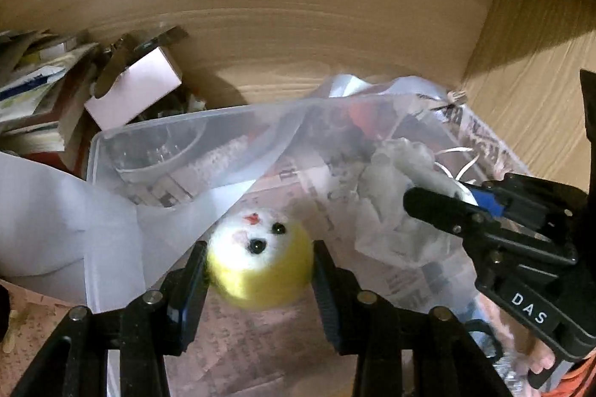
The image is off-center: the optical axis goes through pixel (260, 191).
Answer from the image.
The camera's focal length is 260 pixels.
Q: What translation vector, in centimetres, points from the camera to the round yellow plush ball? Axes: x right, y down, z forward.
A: (0.0, 3.0, 9.0)
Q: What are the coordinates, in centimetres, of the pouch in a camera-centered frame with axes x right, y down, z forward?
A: (7.8, 1.1, 14.0)
